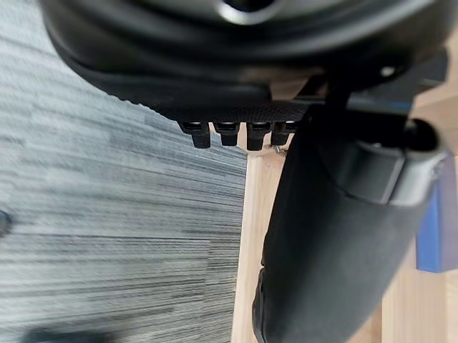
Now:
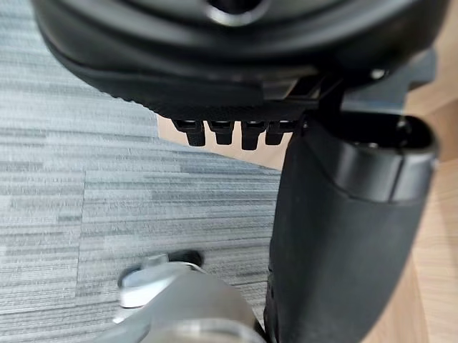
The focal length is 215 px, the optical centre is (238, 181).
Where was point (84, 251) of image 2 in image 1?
[23, 178]
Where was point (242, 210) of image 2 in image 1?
[197, 175]
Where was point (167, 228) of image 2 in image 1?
[120, 174]
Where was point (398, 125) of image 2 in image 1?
on the gripper
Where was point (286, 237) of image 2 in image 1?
on the gripper
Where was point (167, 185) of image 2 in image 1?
[128, 132]
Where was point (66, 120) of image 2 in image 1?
[24, 29]
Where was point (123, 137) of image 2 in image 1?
hidden
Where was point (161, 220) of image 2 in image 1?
[116, 165]
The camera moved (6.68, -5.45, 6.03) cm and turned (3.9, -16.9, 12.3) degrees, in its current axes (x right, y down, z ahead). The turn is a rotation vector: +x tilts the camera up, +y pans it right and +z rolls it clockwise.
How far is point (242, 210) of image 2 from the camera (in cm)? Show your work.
In image 1: (197, 175)
Lens distortion: small
With the camera's turn undone = (197, 175) rotated by (-3.9, 16.9, -12.3) degrees = (262, 192)
Disparity in x = 262 - 242 = 20 px
Pixels from centre = 262 - 238 = 24 px
Depth = (focal length * move right - pixels from centre * move ahead) / disparity = (215 * 6.68 - 24 * 6.03) / 20 = (1436.2 - 144.72) / 20 = 1291.48 / 20 = 64.6 cm
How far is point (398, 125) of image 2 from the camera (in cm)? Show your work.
In image 1: it moves with the camera, so can't triangulate
Estimated depth: about 5.3 cm
